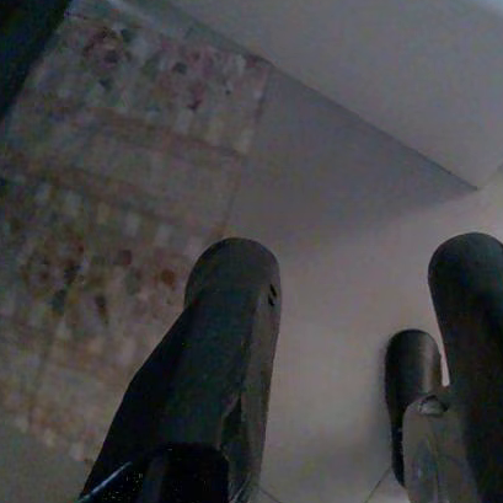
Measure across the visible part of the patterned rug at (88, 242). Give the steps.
Real size ≈ 60.5 cm
Endpoints: (29, 432), (154, 33)
Apparent size = √((154 − 29)² + (432 − 33)²) = 418 px
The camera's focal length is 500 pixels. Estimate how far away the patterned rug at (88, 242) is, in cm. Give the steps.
Distance = focal length × real size ÷ apparent size = 500 × 60.5 ÷ 418 = 72.4 cm
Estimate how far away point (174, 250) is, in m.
0.688
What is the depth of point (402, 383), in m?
0.594
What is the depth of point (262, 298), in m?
0.081
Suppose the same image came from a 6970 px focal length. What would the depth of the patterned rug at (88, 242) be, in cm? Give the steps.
Distance = focal length × real size ÷ apparent size = 6970 × 60.5 ÷ 418 = 1008.8 cm
